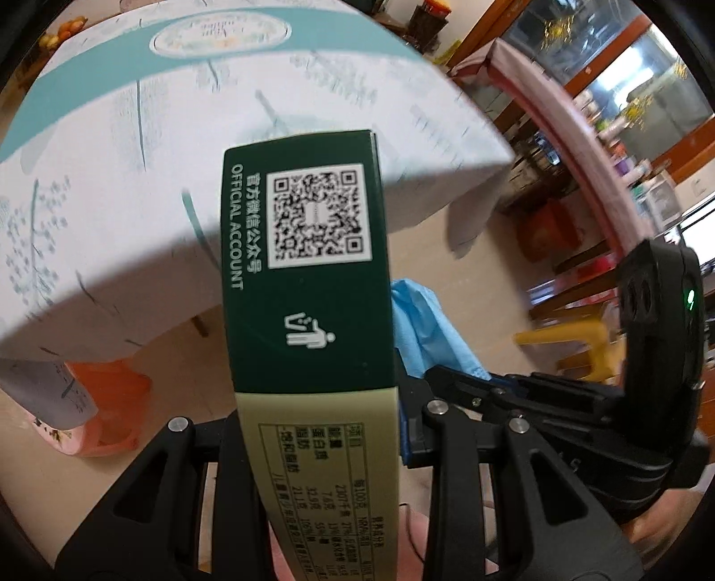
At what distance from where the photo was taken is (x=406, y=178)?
22.5cm

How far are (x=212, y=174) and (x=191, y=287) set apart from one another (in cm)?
9.2

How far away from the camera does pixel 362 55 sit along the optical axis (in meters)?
0.28

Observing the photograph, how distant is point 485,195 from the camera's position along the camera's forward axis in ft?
1.31

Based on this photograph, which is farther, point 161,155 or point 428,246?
point 428,246

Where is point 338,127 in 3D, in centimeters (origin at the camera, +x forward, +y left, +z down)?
(20.9, 1.1, -13.2)

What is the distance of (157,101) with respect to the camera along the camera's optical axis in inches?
6.25

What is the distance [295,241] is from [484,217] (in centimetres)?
46.8

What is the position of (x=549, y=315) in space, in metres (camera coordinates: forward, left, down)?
(1.207, -1.075, 0.181)

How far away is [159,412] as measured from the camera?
0.61m

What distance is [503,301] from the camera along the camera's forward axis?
1.16 meters

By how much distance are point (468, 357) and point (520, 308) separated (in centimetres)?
131.5

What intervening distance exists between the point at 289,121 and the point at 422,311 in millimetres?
181

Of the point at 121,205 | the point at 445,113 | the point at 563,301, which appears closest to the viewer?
the point at 121,205

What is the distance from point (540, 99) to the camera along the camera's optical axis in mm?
665

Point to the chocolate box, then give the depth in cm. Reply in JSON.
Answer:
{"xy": [304, 268], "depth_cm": 5.6}

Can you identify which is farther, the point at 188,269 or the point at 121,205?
the point at 188,269

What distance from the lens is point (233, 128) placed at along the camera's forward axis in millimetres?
174

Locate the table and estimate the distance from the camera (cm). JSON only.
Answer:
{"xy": [134, 201], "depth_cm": 13.3}
